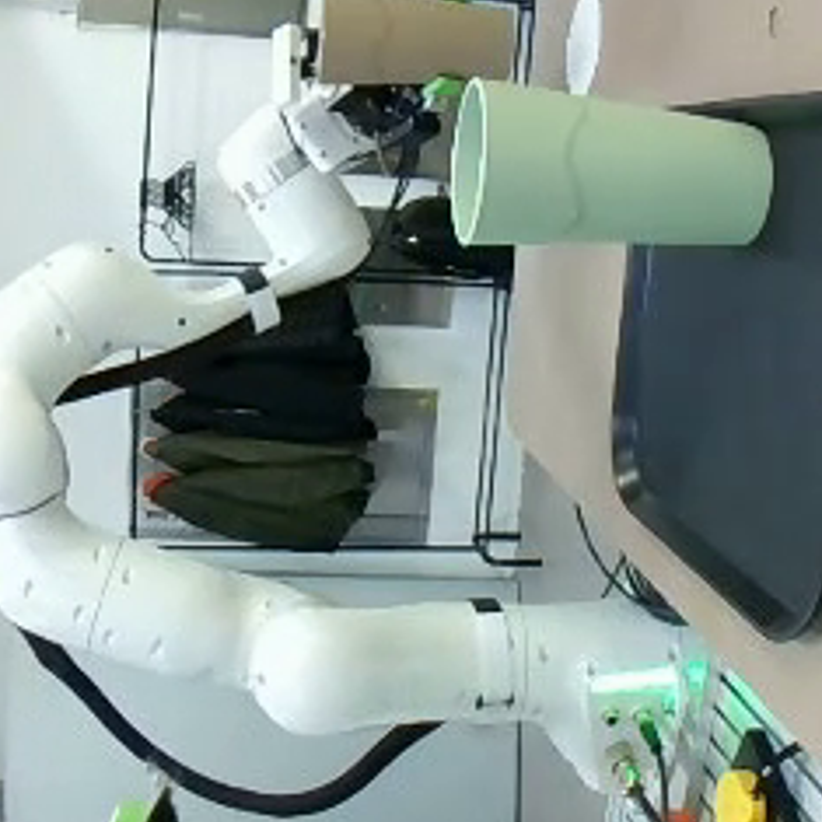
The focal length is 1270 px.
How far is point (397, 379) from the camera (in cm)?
451.6
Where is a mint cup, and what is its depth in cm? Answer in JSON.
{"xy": [550, 166], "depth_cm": 60.5}
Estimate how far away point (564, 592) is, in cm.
404.8
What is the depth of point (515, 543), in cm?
465.3
